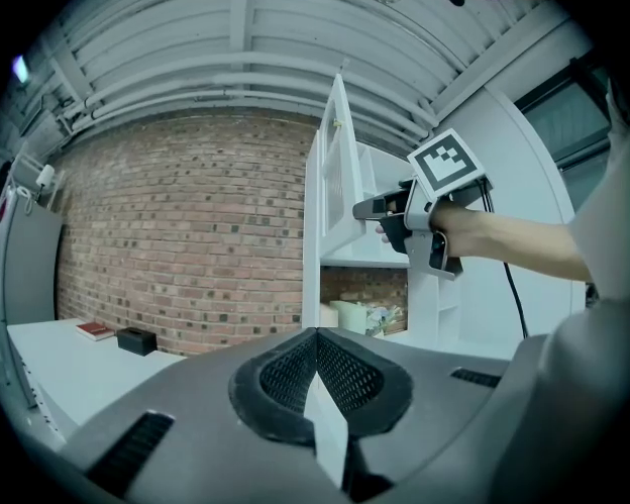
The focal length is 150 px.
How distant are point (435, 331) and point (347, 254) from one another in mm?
703

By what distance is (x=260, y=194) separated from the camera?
0.83 meters

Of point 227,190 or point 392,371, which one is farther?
point 227,190

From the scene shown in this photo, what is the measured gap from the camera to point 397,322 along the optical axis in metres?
0.92

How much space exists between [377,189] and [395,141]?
920 millimetres

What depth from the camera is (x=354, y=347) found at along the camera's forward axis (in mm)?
77

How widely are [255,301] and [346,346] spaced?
75.5cm

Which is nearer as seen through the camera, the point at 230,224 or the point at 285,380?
the point at 285,380

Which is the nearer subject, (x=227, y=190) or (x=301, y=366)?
(x=301, y=366)

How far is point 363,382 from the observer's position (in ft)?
0.20

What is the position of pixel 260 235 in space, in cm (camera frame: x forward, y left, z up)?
(79.7, 29.1, 8.7)

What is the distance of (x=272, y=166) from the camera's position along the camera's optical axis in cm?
88.6

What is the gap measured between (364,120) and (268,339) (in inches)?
64.29

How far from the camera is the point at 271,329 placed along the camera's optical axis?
72.7 centimetres

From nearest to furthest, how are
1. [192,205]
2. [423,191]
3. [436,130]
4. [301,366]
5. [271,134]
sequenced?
[301,366] → [423,191] → [192,205] → [271,134] → [436,130]

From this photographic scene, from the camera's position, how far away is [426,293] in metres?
0.76

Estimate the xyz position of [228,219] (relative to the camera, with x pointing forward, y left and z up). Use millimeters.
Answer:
(762, 470, 177)

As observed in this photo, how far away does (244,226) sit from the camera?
30.75 inches

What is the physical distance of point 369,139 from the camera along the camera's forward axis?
1206mm

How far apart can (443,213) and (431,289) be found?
0.83m

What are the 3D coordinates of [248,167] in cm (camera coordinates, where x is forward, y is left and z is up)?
(84.3, 41.3, 53.1)

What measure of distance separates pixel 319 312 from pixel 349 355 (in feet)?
1.50

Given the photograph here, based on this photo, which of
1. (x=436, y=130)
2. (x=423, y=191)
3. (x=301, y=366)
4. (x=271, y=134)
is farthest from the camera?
(x=436, y=130)
